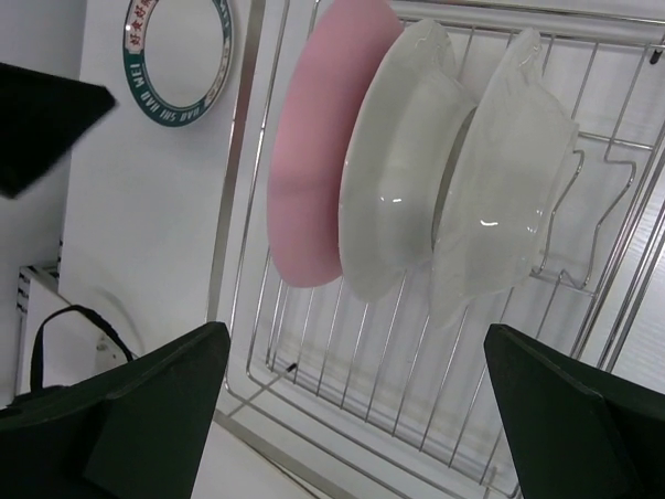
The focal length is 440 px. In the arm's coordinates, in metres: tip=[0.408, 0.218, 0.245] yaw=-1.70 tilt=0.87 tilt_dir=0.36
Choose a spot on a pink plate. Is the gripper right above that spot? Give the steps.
Pink plate: at (320, 155)
Spot straight below the gripper: (434, 296)
Offset right in the picture: about -0.052 m
Offset up in the picture: about 0.072 m
Picture right, in the arm's axes = (cos(yaw), sin(yaw)) = (cos(-1.70), sin(-1.70)) = (-0.129, -0.992)
Picture up, in the arm's axes = (-sin(yaw), cos(yaw)) = (0.992, -0.129)
Move = offset right * picture right + offset up * picture up = -0.052 * (-0.129, -0.992) + 0.072 * (0.992, -0.129) = (0.078, 0.042) m
Target = tip + move = (0.408, 0.218) + (0.078, 0.042) = (0.486, 0.260) m
Length of the move = sqrt(0.078^2 + 0.042^2) = 0.089 m
Lined up (within 0.02 m)? 0.089 >= 0.02, so no
